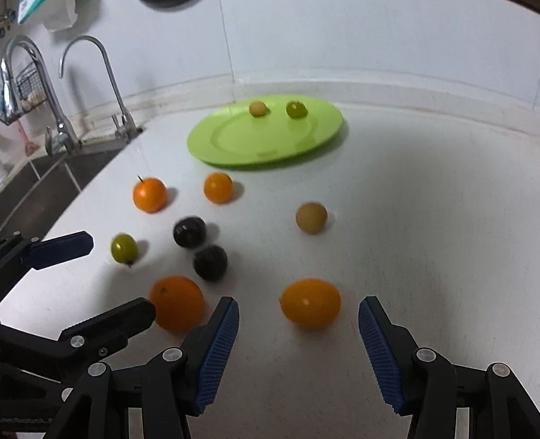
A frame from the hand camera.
Camera distance of point (449, 179)?
A: 5 inches
B: 7 inches
C: 3 inches
D: 10 inches
D
Depth reading at point (111, 344)?
A: 4 inches
B: 3 inches
A
Between point (478, 300) and point (111, 344), what's the distance?
A: 9 inches
B: 37 inches
C: 18 inches
D: 5 inches
A
Checking: how far is point (478, 300) from my camera right now?
A: 6 inches
B: 12 inches
C: 9 inches
A
Between point (203, 257) and point (430, 14), what's the distance?
A: 86 inches
B: 18 inches
C: 39 inches
B
point (372, 344) further than 2 inches from cam
A: No
B: Yes
B
Which object has the greater depth, point (203, 257) or point (479, 77)?
A: point (479, 77)
B: point (203, 257)
A
Any idea how far point (372, 344) is from point (479, 77)?
A: 19 inches
B: 37 inches
A
